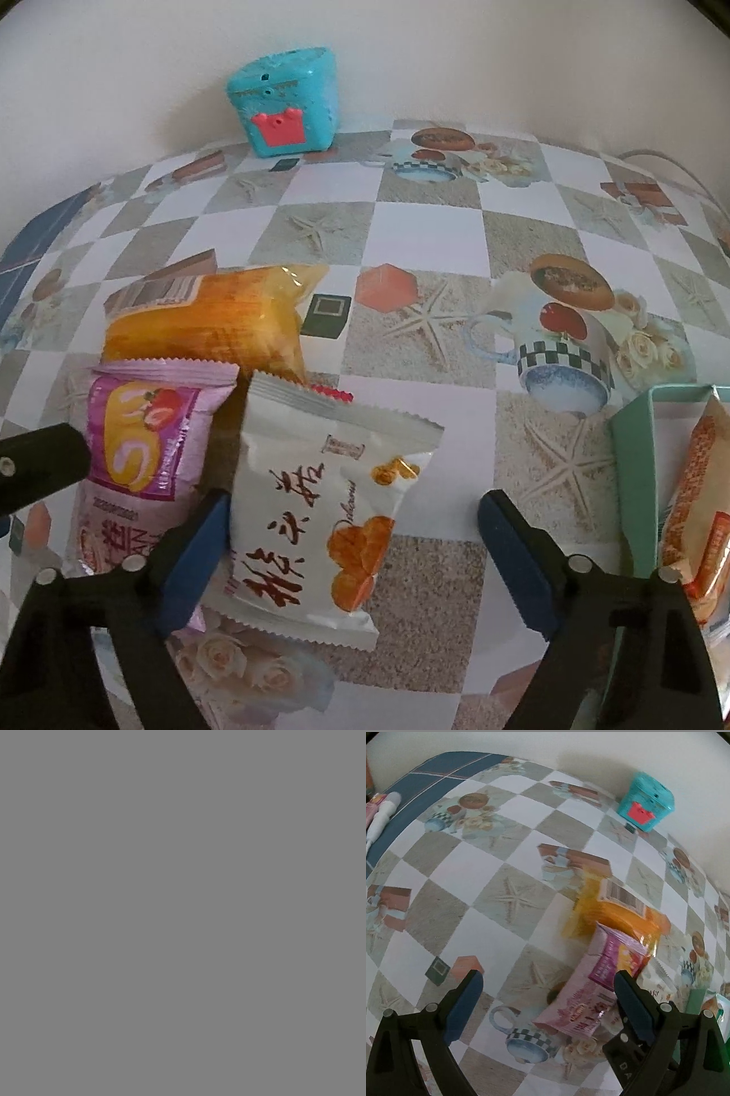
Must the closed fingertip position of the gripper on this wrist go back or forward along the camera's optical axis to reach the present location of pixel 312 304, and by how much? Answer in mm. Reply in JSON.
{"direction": "forward", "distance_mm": 39}

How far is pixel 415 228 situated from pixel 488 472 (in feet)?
0.449

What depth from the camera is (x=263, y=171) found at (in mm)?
243

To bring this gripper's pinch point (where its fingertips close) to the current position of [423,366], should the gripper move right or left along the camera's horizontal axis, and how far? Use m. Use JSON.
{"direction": "right", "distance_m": 0.027}

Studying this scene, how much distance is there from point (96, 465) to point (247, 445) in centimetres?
5.6

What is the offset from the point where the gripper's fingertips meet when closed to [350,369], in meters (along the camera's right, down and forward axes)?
(-0.003, -0.046, 0.020)

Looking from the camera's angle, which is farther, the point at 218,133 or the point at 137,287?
the point at 218,133

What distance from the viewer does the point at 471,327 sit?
151 millimetres

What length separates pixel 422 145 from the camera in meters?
0.243

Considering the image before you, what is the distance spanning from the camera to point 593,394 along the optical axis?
0.427ft

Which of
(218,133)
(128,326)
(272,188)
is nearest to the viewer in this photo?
(128,326)

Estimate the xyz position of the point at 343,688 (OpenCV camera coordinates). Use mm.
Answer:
(-7, 115, 82)

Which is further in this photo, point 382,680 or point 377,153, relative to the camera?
point 377,153

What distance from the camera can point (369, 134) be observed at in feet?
0.854

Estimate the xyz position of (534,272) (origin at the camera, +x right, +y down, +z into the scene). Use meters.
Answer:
(0.091, -0.051, 0.165)

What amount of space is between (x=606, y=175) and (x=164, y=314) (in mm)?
344

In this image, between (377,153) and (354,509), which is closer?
(354,509)

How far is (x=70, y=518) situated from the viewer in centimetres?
11.8

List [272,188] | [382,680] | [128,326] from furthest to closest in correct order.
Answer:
1. [272,188]
2. [128,326]
3. [382,680]

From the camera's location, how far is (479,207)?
194mm

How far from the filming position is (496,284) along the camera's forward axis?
0.162 metres

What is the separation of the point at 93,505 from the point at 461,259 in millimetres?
196

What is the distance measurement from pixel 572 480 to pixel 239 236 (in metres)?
0.224

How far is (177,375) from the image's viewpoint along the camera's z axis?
10.5 centimetres

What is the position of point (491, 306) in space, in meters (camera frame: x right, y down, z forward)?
(0.060, -0.029, 0.156)

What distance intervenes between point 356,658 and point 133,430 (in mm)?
110

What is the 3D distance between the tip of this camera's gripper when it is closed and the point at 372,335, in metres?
0.067
